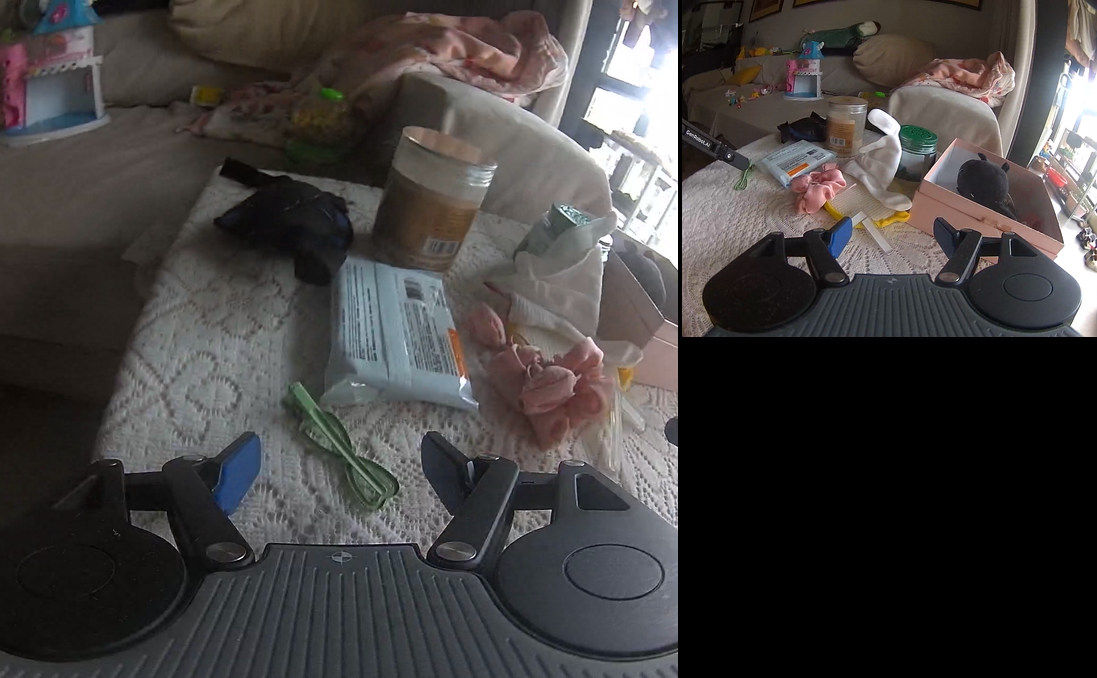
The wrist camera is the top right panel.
State how much farther from the camera the black plush toy at (x=983, y=179) is than the pink box at (x=954, y=210). I need it in centimeters. It's 6.1 cm deeper.
So is the point at (x=858, y=205) further from the camera than 40 cm, would you say? No
Given the point at (x=815, y=255) and the point at (x=1032, y=283), return the one farther from the camera. The point at (x=815, y=255) is further away.
Could you estimate how far the point at (x=902, y=166) is from the camera (centimeters)? 28.3 cm, roughly.
How far back from the lens is the point at (x=860, y=268) (centimeters)? About 17.6 cm from the camera.
I'd like to know the distance between the pink box at (x=954, y=210) and the black plush toy at (x=983, y=179). I need it in centimeters. Around 9.5 cm, point to point.
Distance, the point at (x=858, y=205) to the point at (x=972, y=109) (centimeters)? Roughly 31.9 cm.
